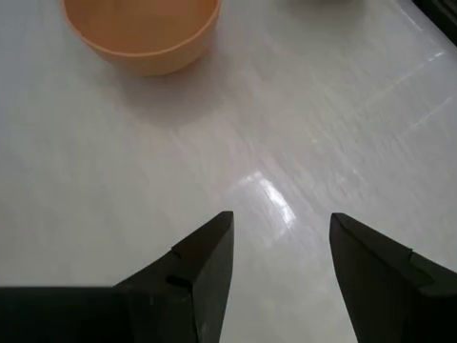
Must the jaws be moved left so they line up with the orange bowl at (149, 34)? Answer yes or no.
yes
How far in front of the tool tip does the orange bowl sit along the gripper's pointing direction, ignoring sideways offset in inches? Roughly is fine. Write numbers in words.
eleven inches
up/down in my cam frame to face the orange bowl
up
